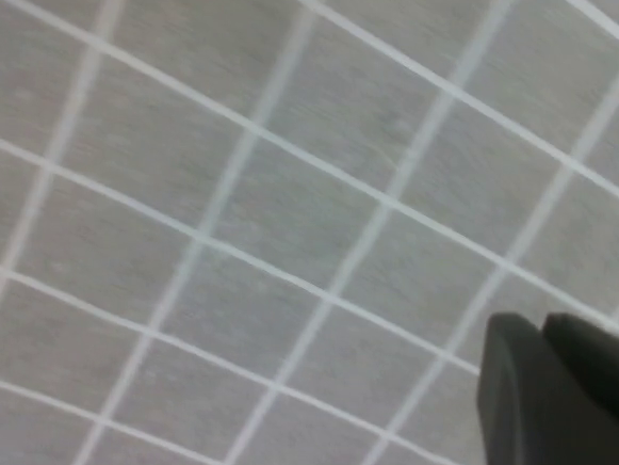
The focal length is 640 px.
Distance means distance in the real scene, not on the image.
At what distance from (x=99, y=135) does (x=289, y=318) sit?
0.087 metres

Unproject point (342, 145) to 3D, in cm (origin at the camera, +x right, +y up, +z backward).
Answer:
(1.0, 2.7, -20.3)

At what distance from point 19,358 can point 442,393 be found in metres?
0.150

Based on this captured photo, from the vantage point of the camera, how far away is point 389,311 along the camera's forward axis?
22.7cm

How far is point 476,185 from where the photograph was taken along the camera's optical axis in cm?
21.4

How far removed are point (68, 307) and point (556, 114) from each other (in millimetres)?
169

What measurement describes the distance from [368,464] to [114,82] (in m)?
0.168

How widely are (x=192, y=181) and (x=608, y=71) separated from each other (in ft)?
0.443

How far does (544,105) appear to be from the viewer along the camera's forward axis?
0.681 ft

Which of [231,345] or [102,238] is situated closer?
[102,238]

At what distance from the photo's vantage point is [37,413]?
0.732 ft

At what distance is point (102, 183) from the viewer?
196mm

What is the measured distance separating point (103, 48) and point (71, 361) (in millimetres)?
105

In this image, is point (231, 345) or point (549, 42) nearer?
point (549, 42)

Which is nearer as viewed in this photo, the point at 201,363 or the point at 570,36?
the point at 570,36

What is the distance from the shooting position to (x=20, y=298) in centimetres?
20.6

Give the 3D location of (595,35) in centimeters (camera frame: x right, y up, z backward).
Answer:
(8.7, 6.0, -20.2)

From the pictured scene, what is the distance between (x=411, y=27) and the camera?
19.3 centimetres

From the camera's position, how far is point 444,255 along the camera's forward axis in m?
0.222

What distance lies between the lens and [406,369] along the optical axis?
0.776ft

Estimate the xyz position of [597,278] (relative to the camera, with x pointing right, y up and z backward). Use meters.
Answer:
(0.102, -0.016, -0.234)
